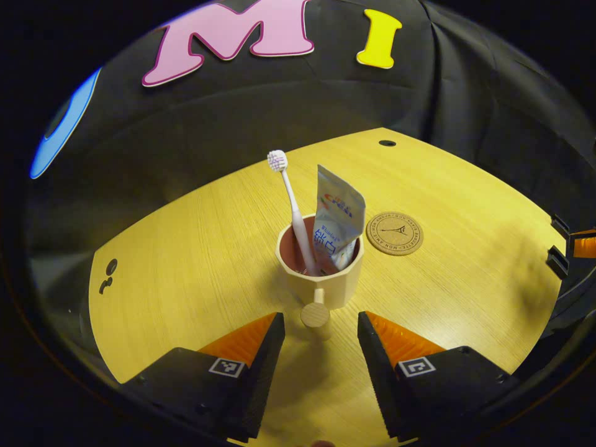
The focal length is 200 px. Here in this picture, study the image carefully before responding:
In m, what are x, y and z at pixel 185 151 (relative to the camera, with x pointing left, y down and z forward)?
(0.248, -0.176, 0.358)

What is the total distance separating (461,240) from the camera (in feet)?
0.802

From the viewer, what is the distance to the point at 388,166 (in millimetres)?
425

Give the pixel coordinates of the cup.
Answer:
(321,273)

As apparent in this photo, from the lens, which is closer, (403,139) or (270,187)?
(270,187)

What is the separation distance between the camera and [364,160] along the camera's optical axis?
0.452m

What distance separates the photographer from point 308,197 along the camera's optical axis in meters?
0.373

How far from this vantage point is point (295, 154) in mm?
508

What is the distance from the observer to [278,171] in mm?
178

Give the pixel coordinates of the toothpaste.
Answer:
[338,218]

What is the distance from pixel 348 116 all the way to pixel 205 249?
21.46 inches

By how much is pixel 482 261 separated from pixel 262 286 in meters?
0.342

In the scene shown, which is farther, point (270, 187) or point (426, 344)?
point (270, 187)

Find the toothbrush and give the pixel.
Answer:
[292,208]

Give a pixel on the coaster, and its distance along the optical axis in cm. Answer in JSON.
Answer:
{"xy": [395, 233], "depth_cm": 28.1}

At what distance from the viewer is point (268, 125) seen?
0.415 metres

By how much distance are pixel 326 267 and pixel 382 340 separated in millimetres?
97

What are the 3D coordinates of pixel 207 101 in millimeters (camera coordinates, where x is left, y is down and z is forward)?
(190, -276, 296)

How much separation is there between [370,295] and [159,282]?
334mm

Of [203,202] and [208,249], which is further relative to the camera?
[203,202]

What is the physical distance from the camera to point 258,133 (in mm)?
420
